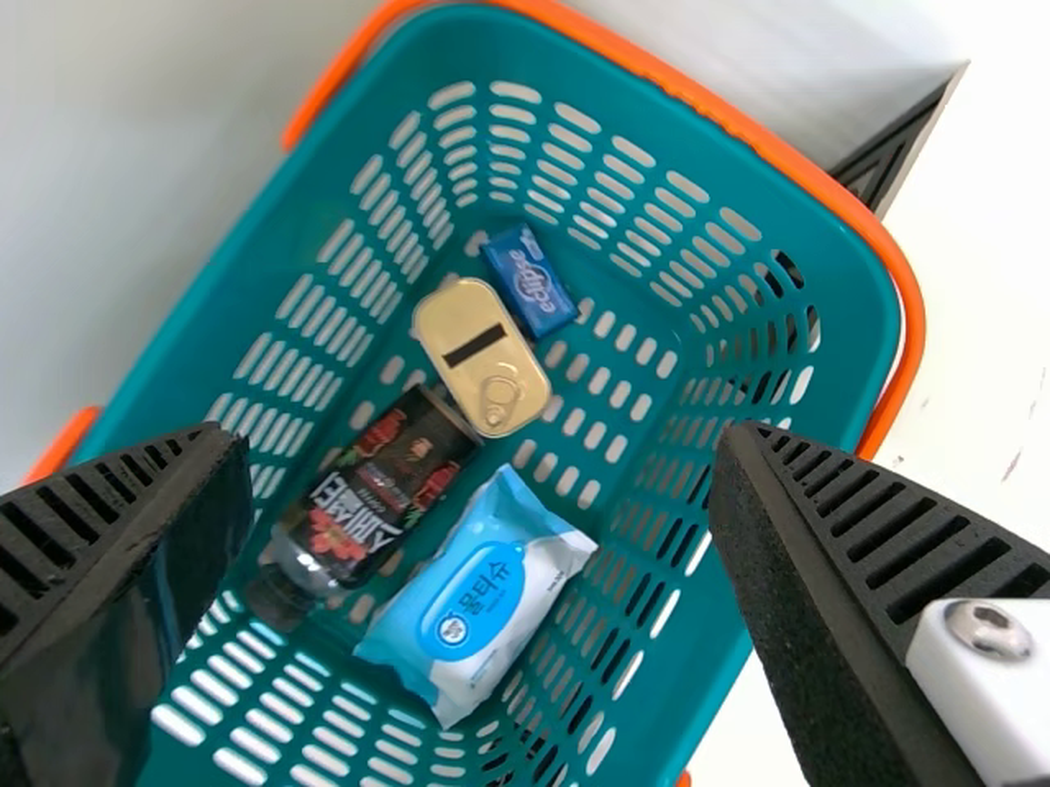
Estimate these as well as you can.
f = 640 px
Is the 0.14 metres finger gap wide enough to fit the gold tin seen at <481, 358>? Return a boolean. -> true
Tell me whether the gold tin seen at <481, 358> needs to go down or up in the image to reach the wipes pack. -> down
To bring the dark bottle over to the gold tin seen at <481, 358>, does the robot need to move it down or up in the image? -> up
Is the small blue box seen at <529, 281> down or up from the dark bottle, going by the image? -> up
